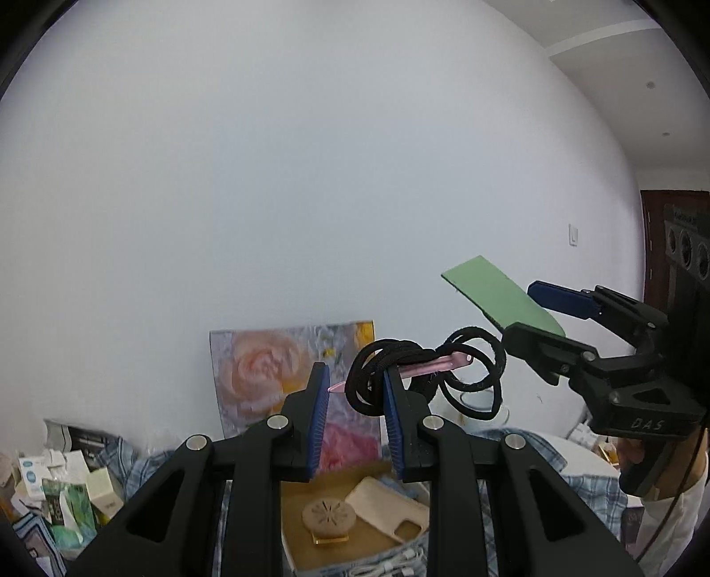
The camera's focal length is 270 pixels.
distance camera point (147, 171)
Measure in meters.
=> 0.347m
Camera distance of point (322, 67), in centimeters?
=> 42.8cm
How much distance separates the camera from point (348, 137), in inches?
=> 18.8in
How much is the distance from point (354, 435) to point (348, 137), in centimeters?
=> 58.1cm
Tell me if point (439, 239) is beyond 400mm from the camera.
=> yes
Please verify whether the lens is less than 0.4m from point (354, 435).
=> no
